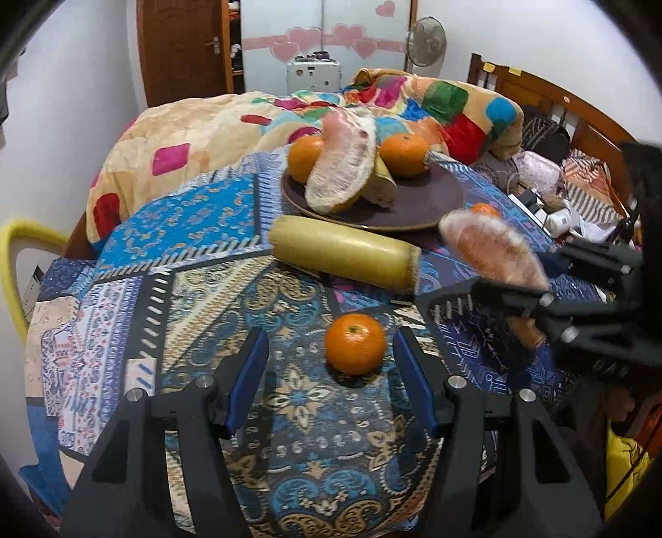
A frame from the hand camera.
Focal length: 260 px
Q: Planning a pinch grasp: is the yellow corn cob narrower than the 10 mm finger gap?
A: no
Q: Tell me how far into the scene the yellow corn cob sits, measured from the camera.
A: 167 mm
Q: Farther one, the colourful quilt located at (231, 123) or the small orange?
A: the colourful quilt
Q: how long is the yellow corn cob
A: 107 mm
